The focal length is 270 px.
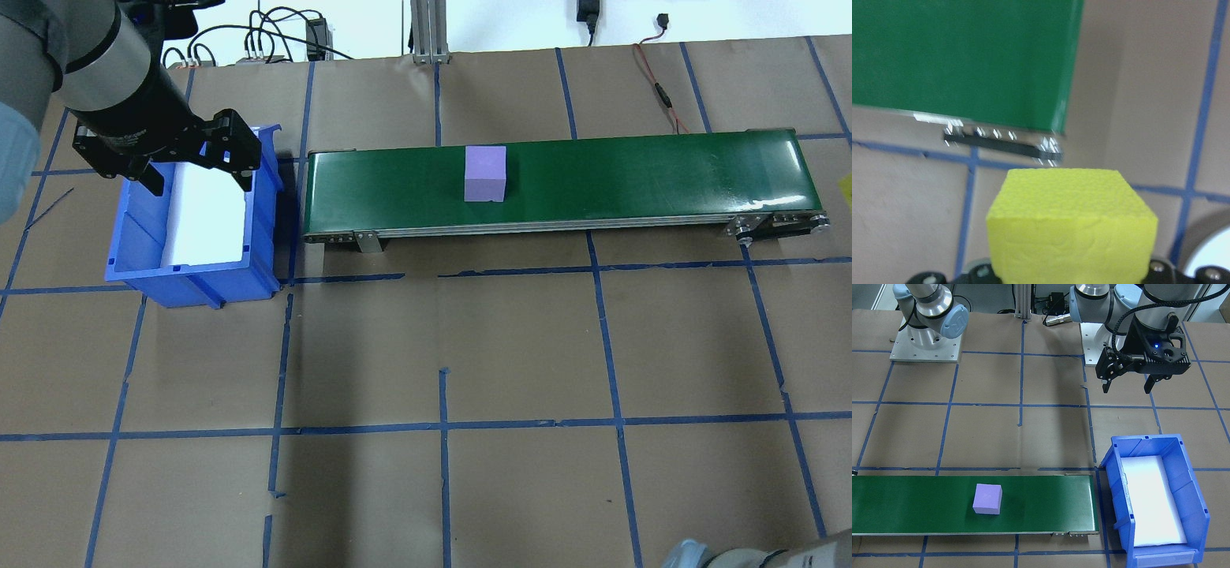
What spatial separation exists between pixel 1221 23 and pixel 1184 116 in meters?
0.107

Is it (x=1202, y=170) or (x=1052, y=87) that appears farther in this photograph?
(x=1202, y=170)

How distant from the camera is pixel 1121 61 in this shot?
11.62 inches

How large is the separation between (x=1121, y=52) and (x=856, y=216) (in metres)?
0.372

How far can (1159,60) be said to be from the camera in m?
0.292

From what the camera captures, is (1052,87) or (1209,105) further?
(1209,105)

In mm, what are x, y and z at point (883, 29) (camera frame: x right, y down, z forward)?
(-148, -103, 250)

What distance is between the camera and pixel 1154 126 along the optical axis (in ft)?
0.968

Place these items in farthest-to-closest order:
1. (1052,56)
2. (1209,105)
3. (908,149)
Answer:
(908,149) → (1209,105) → (1052,56)

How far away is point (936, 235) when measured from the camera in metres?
0.331

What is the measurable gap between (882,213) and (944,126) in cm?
13.6

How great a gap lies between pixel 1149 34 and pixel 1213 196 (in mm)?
187

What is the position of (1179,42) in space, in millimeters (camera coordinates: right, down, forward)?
(145, -105, 289)

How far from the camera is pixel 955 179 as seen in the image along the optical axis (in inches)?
12.68

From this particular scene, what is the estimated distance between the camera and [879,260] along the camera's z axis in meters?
0.341

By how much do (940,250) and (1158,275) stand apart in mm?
294

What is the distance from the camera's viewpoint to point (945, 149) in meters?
0.320

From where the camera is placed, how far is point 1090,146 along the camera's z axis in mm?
303

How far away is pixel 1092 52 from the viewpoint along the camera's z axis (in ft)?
0.976

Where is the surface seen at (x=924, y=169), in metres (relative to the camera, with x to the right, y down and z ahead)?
(-0.142, 0.033, 0.325)

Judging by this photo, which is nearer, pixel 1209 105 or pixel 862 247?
pixel 1209 105

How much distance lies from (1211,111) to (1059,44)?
0.587 ft

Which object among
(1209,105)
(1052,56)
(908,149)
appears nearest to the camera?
(1052,56)
